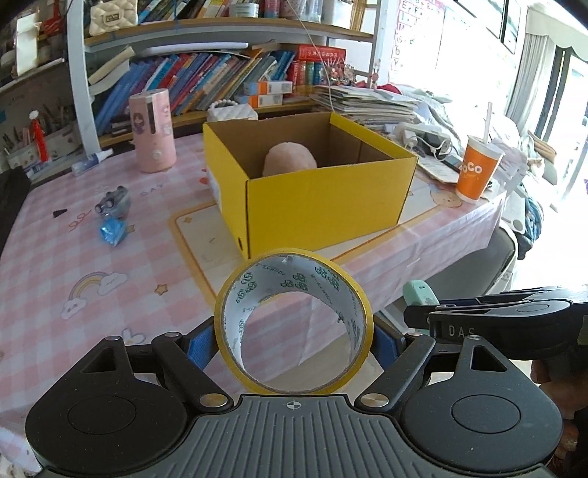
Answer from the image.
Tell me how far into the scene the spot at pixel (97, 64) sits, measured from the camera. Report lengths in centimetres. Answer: approximately 53.7 centimetres
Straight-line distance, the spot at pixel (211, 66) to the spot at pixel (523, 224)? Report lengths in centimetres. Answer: approximately 144.1 centimetres
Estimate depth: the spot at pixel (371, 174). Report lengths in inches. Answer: approximately 12.0 inches
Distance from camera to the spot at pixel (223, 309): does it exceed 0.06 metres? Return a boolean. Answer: true
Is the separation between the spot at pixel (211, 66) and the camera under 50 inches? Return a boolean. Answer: true
